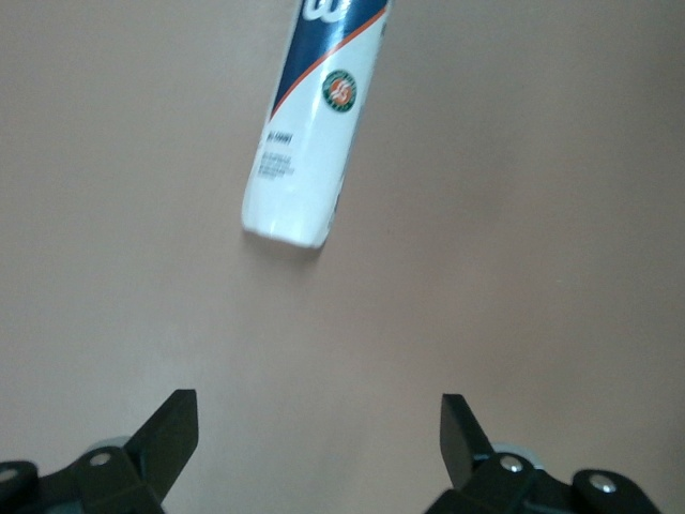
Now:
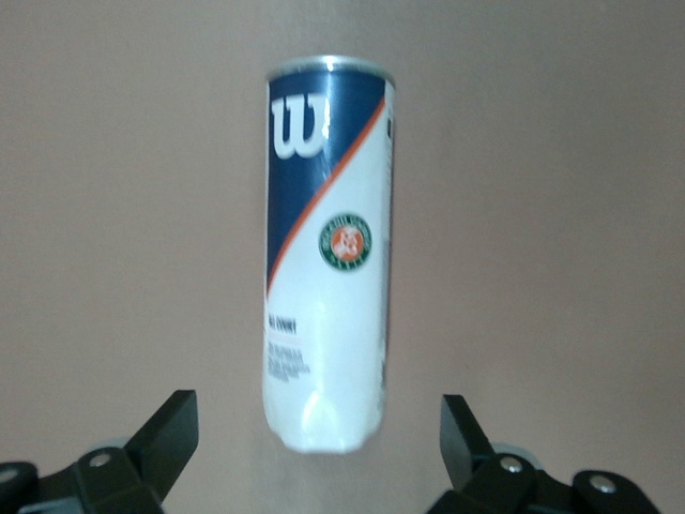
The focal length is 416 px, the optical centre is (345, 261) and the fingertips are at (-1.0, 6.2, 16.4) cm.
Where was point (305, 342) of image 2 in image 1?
[295, 152]
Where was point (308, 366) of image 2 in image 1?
[293, 170]
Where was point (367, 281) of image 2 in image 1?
[347, 123]
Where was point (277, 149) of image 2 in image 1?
[305, 12]
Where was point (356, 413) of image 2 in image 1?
[316, 218]
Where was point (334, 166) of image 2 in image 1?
[345, 36]
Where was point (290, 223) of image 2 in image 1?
[304, 66]
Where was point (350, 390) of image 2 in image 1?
[316, 198]
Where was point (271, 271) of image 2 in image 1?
[279, 99]
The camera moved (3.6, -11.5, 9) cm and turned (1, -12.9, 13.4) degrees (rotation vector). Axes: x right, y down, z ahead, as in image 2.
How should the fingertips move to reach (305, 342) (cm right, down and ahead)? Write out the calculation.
Same point in image 1: (295, 152)
Lens distortion: small
With the camera's turn undone = (295, 152) rotated by (-1, 12.9, -13.4) degrees = (365, 164)
Parallax in y = 164 − 342 = -178 px
Pixels from centre = 164 − 261 = -97 px
Depth = (focal length × move down − pixels from centre × move ahead) / parallax = (416 × (-11.5) − (-97) × 9) / (-178) = (-4784 − (-873)) / (-178) = -3911 / (-178) = 22.0 cm
Right of the camera = (x − centre x) × depth / focal length = (305 − 345) × 22.0 / 416 = -2.1 cm
Down from the camera = (y − centre y) × depth / focal length = (342 − 261) × 22.0 / 416 = 4.3 cm
Offset = (right, down, depth) − fingertips = (-2.1, 4.3, 22.0) − (-1.0, 6.2, 16.4) = (-1.1, -1.9, 5.6) cm
Between the fingers? no
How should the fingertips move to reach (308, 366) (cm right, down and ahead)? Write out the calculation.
Same point in image 1: (293, 170)
Lens distortion: small
With the camera's turn undone = (293, 170) rotated by (-1, 12.9, -13.4) degrees = (368, 182)
Parallax in y = 182 − 366 = -184 px
Pixels from centre = 182 − 261 = -79 px
Depth = (focal length × move down − pixels from centre × move ahead) / parallax = (416 × (-11.5) − (-79) × 9) / (-184) = (-4784 − (-711)) / (-184) = -4073 / (-184) = 22.1 cm
Right of the camera = (x − centre x) × depth / focal length = (308 − 345) × 22.1 / 416 = -2.0 cm
Down from the camera = (y − centre y) × depth / focal length = (366 − 261) × 22.1 / 416 = 5.6 cm
Offset = (right, down, depth) − fingertips = (-2.0, 5.6, 22.1) − (-1.0, 6.2, 16.4) = (-1.0, -0.6, 5.7) cm
Between the fingers? no
